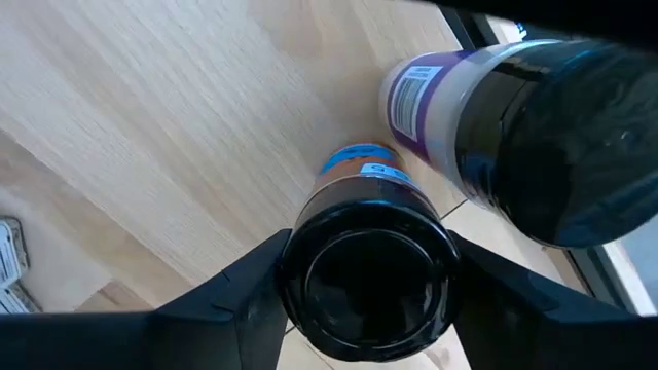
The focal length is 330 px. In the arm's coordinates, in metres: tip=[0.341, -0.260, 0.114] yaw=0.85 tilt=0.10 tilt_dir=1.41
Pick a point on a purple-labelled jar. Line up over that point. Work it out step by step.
Purple-labelled jar: at (432, 103)
Where the gripper would land: (364, 243)
Offset right in the picture ≈ 0.019 m
Offset up in the picture ≈ 0.045 m
Picture right, in the arm's axes = (cos(yaw), sin(yaw)) = (cos(0.85), sin(0.85)) = (0.660, 0.751)
Picture up, in the arm's axes = (-sin(yaw), cos(yaw)) = (-0.751, 0.660)
Move = offset right × picture right + offset up × picture up = 0.019 × (0.660, 0.751) + 0.045 × (-0.751, 0.660) = (-0.021, 0.044) m
New position = tip + move = (0.341, -0.260) + (-0.021, 0.044) = (0.320, -0.216) m
Length of the move = √((-0.021)² + 0.044²) = 0.049 m
Lined up before moving (within 0.02 m)? 0.049 ≥ 0.02, so no
